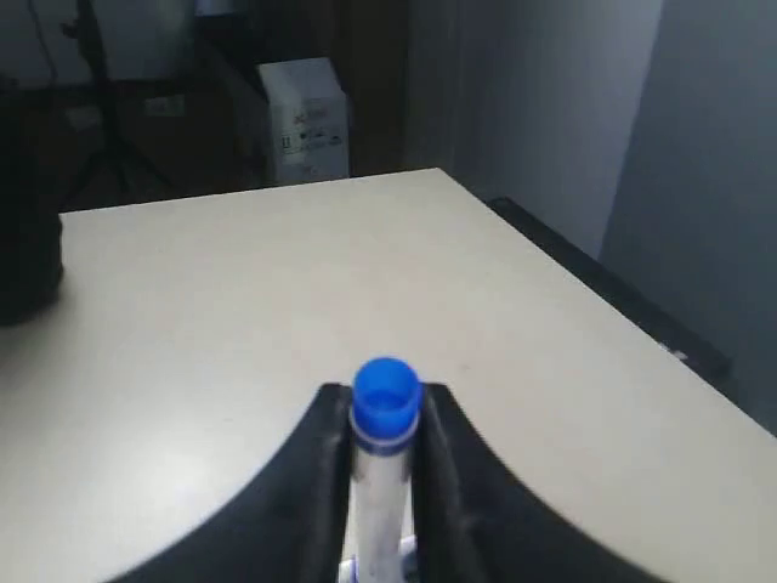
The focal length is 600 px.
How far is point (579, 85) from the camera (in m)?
1.067
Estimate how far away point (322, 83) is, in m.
1.564
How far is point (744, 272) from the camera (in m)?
0.813
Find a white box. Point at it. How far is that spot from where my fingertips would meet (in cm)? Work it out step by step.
Where the fingertips would meet: at (384, 426), depth ≈ 12.0 cm
White box: at (306, 97), depth ≈ 150.3 cm
Forward = object depth - fingertip depth = 150.3 - 12.0 = 138.3 cm
Right of the fingertips ≈ -20.1 cm
Down from the fingertips ≈ -45.6 cm
Distance = √(forward² + right² + down²) = √(138.3² + (-20.1)² + (-45.6)²) = 147.0 cm
